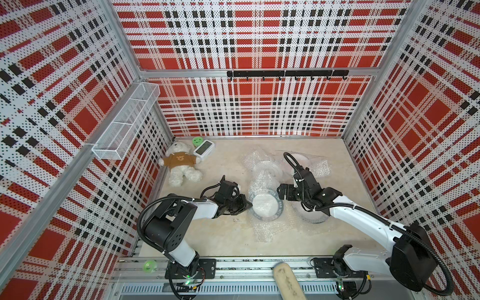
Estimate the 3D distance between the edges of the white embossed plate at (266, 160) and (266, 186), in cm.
18.0
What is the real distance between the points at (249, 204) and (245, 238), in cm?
15.3
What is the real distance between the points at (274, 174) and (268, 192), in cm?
12.6
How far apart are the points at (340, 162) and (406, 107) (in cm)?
42.2
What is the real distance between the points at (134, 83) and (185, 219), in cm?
76.3
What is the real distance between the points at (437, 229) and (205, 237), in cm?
90.1
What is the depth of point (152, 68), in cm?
90.7
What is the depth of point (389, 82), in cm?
88.2
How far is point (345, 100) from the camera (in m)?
1.063
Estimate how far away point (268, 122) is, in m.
1.224
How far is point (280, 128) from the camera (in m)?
1.265
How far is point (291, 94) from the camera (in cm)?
105.1
